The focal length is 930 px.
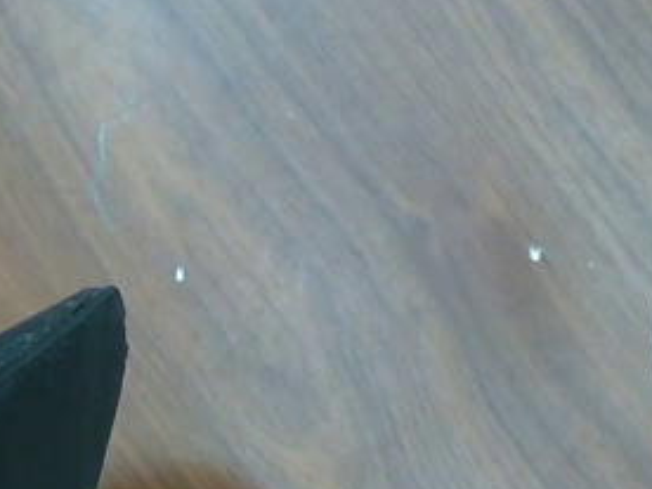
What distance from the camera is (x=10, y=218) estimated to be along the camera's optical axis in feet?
1.287

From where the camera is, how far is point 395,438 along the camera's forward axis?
36.4 cm

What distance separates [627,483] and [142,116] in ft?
0.774

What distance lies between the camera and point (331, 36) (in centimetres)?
35.9

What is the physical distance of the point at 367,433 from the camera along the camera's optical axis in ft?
1.202

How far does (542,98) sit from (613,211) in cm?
5.0

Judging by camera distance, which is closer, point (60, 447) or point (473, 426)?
point (60, 447)

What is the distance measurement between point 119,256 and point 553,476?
0.628 feet

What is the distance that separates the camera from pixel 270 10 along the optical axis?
1.193 ft

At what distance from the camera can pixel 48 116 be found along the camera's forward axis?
38.6 cm

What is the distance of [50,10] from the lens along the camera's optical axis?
383 mm

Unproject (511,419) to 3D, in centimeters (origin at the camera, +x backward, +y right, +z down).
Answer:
(-35.4, 7.1, 6.6)

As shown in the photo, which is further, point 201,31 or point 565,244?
point 201,31

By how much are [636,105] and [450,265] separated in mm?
92

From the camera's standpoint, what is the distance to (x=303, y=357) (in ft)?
1.213

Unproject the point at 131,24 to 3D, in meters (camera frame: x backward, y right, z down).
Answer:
(-0.376, -0.078, -0.089)

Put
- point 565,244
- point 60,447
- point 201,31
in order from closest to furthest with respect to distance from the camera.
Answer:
point 60,447
point 565,244
point 201,31

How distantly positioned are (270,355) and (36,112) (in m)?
0.138

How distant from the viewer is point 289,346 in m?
0.371

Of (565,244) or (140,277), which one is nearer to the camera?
(565,244)

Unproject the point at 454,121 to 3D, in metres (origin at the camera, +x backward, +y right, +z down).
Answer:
(-0.351, 0.049, -0.047)

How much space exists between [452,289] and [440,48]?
92mm

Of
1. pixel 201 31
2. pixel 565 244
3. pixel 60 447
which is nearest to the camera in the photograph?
pixel 60 447
